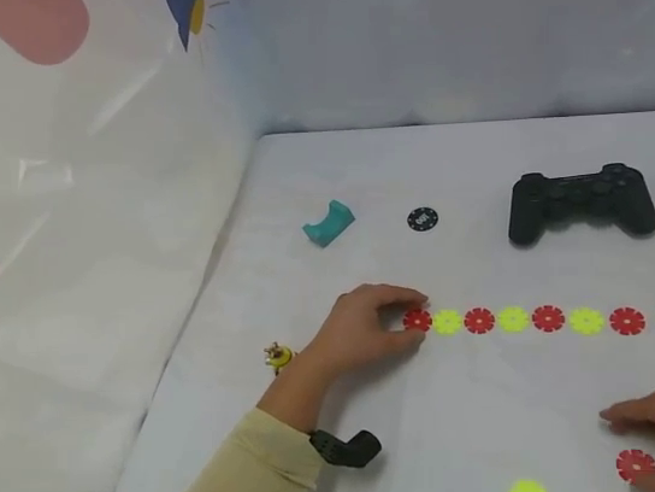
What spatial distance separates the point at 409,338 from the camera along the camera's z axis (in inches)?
22.49

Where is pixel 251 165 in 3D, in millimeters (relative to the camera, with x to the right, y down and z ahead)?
(-114, -135, 848)

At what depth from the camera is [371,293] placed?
0.567 m

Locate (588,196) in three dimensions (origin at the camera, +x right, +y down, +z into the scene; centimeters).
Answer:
(28.4, -5.9, 58.1)

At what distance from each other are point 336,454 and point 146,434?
26.4 centimetres

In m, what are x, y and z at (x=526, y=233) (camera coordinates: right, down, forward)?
(0.226, -0.016, 0.610)

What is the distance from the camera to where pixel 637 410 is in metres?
0.446

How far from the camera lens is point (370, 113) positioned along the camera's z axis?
79.2 centimetres

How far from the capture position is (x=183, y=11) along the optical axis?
2.027ft

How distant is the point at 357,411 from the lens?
0.576 m

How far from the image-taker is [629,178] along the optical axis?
576 mm

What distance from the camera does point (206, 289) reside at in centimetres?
72.0

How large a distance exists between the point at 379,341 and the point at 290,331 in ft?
0.404

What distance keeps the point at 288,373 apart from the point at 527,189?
346 mm

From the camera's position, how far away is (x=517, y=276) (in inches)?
23.73
